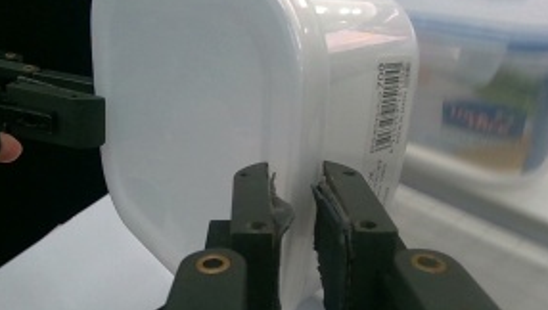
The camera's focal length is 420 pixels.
Input: I need to know which of the container located at <207, 88> and the spot at <25, 240> is farther from the camera.
Output: The spot at <25, 240>
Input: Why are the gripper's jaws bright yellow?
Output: They aren't; they're dark, nearly black.
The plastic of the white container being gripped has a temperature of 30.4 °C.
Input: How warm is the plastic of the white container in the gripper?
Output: 30.4 °C
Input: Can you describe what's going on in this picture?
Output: A dark gripper with two jaws is closed around the edge of a whitish, translucent plastic container that has a barcode on its side. Another dark clamp-like piece touches the container from the left, with a fingertip just visible near it. A blurry clear container with a blue rim and a dark label sits in the background on the right.
Input: Depth estimate for the spot at <294, 69>, please.
Output: 0.099m
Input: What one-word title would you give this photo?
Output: Grasp
